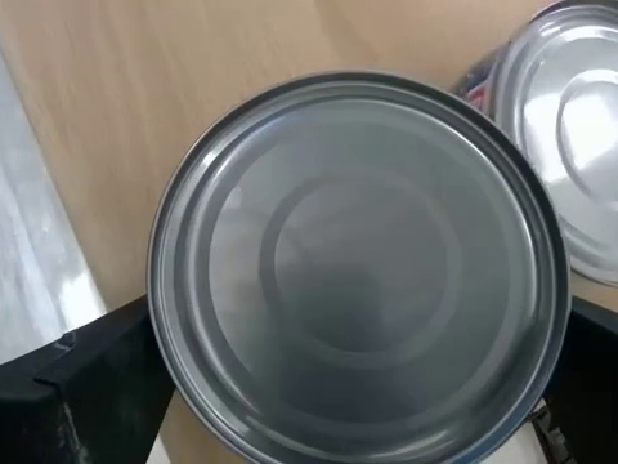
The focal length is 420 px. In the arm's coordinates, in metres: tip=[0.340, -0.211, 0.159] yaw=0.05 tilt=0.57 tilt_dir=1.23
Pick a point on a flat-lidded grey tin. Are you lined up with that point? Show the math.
Flat-lidded grey tin: at (358, 266)
Where the gripper would land: (364, 304)
Offset right in the picture ≈ -0.011 m
Offset up in the picture ≈ 0.008 m
Picture right, in the arm's axes = (cos(yaw), sin(yaw)) = (cos(0.05), sin(0.05)) = (0.999, 0.050)
Picture up, in the arm's axes = (-sin(yaw), cos(yaw)) = (-0.050, 0.999)
Move = offset right * picture right + offset up * picture up = -0.011 * (0.999, 0.050) + 0.008 * (-0.050, 0.999) = (-0.011, 0.007) m
Target = tip + move = (0.340, -0.211) + (-0.011, 0.007) = (0.329, -0.204) m
Distance to move = sqrt((-0.011)^2 + 0.007^2) = 0.013 m
Lined up (within 0.02 m)? 0.013 < 0.02, so yes
